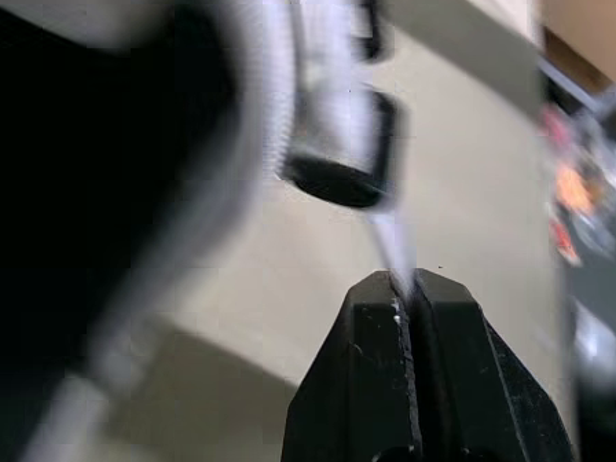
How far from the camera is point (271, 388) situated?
0.405ft

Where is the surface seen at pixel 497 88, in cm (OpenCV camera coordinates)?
(8.9, -6.7, 24.9)

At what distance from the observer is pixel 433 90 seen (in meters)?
0.223

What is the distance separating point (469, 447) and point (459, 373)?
1.1 cm

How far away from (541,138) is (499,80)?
0.113ft

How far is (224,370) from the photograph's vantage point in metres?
0.120

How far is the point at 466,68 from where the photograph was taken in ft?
0.804

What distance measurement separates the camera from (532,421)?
0.203ft

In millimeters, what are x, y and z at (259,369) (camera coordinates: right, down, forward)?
(-11, 32, 124)

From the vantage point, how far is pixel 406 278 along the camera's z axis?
87mm

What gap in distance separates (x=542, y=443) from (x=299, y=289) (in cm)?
8.7

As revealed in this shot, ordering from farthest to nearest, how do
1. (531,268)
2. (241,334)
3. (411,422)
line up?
(531,268), (241,334), (411,422)

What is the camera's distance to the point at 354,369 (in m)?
0.066

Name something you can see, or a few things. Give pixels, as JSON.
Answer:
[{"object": "thin strap", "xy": [389, 234]}]

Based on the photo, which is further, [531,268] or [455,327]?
[531,268]

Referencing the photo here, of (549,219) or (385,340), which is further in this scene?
(549,219)

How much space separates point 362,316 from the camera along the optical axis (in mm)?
74

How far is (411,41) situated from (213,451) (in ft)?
0.619
